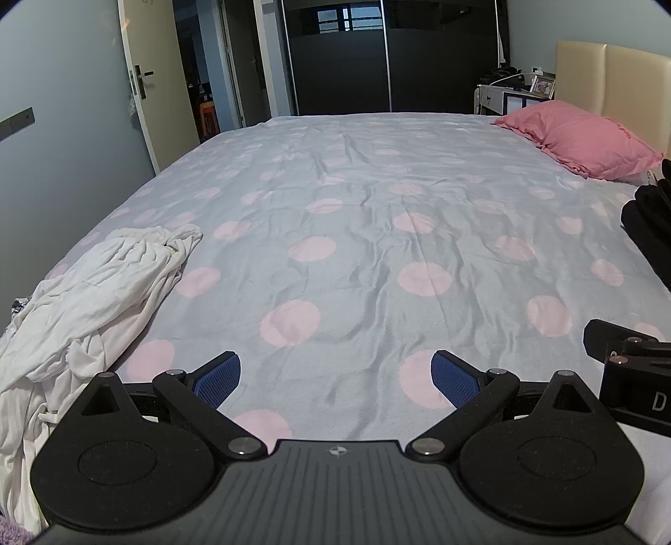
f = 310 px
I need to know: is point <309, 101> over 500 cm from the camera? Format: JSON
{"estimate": false}
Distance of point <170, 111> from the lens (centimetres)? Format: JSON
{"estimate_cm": 161.8}
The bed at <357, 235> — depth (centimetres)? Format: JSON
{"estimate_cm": 48.3}
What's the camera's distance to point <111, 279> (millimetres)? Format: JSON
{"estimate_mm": 361}
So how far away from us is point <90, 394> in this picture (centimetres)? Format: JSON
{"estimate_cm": 6.8}
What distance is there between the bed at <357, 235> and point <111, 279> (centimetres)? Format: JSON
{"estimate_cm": 38.8}
